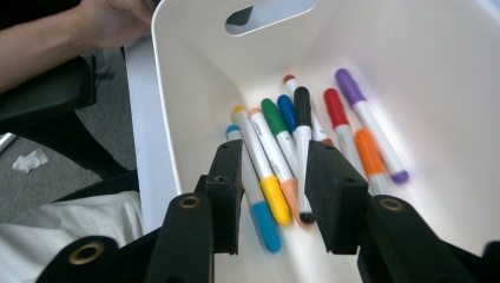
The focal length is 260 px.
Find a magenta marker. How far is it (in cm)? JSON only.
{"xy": [400, 176], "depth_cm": 23.2}
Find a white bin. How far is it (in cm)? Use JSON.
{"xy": [418, 47], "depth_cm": 19.5}
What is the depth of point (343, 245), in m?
0.078
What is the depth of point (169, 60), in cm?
17.3
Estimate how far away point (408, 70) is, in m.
0.213
